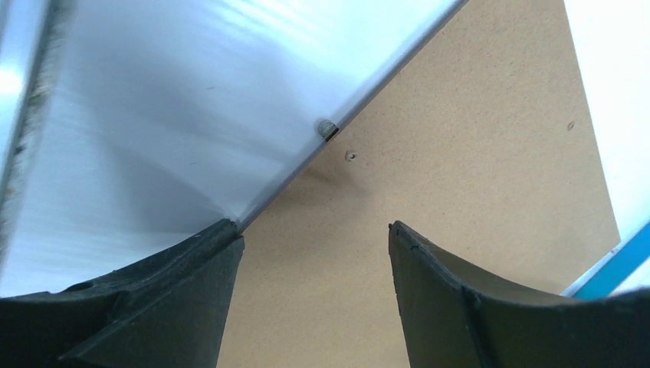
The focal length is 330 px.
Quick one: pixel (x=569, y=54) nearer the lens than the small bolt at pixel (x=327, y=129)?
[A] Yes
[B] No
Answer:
[B]
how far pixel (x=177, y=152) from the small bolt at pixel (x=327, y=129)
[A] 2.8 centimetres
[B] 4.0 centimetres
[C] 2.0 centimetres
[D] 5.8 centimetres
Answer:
[D]
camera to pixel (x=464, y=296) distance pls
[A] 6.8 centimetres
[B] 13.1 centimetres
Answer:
[A]
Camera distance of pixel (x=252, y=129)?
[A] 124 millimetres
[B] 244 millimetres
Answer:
[A]
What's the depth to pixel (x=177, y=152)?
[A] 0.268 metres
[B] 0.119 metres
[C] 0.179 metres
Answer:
[B]
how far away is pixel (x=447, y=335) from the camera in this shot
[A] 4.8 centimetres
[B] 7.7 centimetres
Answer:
[B]
